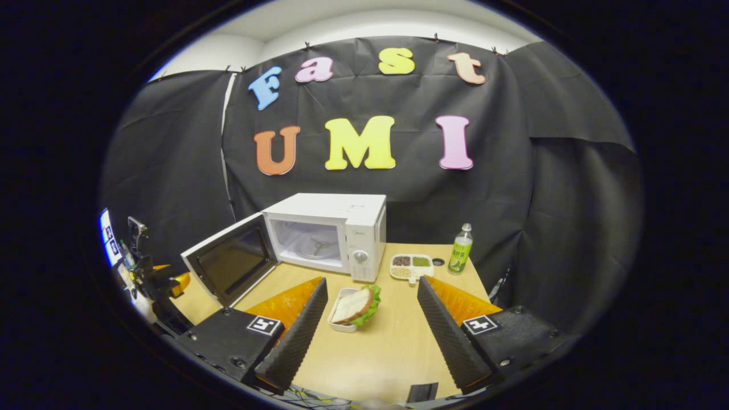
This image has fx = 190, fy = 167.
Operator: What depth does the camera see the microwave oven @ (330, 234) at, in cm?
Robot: 69.5 centimeters
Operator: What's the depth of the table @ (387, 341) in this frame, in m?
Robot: 0.323 meters
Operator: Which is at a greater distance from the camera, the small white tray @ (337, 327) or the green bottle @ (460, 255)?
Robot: the green bottle
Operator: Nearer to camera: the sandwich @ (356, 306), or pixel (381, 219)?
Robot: the sandwich @ (356, 306)
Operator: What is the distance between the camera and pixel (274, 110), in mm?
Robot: 828 millimeters
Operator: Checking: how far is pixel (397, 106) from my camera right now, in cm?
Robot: 77.7 centimeters
